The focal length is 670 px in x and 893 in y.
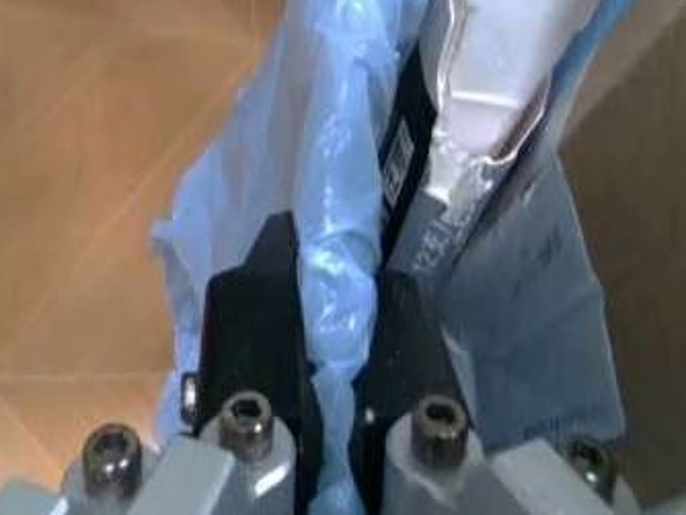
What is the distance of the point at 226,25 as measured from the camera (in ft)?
3.641

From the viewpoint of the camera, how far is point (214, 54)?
1084 millimetres

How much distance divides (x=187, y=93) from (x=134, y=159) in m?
0.130

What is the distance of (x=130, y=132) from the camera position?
973 millimetres

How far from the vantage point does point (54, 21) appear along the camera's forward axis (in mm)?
952

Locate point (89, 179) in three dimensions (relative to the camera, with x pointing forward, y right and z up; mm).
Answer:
(924, -365, 85)

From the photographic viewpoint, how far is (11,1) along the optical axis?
3.038 ft

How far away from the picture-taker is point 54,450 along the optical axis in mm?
815

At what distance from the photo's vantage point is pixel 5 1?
92.1 cm

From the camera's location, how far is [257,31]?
44.74 inches

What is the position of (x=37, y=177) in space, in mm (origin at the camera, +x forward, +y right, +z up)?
(885, -425, 84)

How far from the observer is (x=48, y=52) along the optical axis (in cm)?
93.6

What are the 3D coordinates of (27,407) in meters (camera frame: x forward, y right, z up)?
(0.811, -0.403, -0.144)
